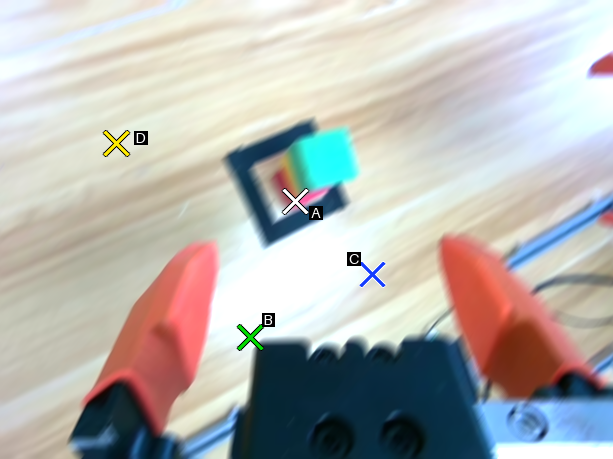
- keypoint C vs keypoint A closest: keypoint A
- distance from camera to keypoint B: 0.391 meters
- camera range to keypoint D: 0.358 meters
